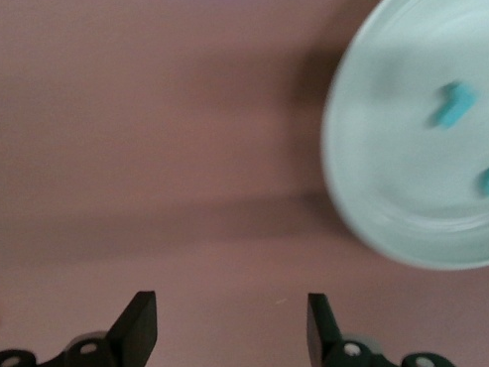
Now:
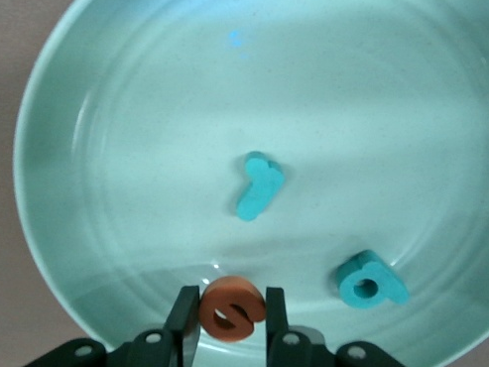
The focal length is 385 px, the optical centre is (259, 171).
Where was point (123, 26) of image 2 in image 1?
out of view
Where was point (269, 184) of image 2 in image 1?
[462, 105]
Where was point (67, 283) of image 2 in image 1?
[330, 166]
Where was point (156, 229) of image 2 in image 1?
[378, 135]
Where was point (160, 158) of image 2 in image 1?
[395, 84]
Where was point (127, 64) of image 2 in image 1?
[397, 18]
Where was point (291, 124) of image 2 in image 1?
[480, 65]
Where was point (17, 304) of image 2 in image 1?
[254, 195]
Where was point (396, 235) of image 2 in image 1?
out of view
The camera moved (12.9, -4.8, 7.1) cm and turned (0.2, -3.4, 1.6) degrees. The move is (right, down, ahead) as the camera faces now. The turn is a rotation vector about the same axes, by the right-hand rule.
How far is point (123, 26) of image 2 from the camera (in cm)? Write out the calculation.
In image 1: out of view, so can't triangulate
Estimated depth ≈ 12.1 cm
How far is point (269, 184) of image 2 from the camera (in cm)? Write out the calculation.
In image 1: (462, 105)
Lens distortion: small
Corrected for the turn = (462, 105) rotated by (-0.2, 3.4, -1.6) degrees = (490, 98)
Disparity in x = 490 - 269 = 221 px
Pixels from centre = 490 - 259 = 231 px
Depth = (focal length * move right - pixels from centre * move ahead) / disparity = (385 * 12.9 - 231 * 7.1) / 221 = (4966.5 - 1640.1) / 221 = 3326.4 / 221 = 15.1 cm
